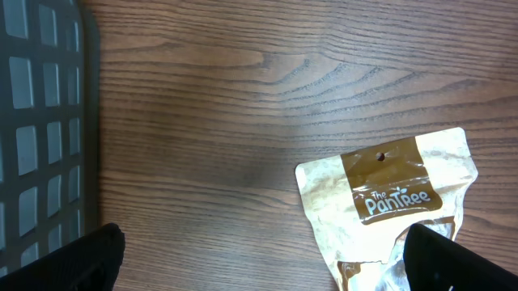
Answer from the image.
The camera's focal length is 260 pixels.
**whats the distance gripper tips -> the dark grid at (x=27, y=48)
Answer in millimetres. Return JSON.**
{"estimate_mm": 156}

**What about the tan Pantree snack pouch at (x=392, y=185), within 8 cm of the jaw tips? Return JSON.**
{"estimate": false}

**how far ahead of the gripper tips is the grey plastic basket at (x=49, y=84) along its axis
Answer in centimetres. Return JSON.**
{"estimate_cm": 8.7}

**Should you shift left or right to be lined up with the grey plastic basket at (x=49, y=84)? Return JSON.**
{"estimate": "left"}

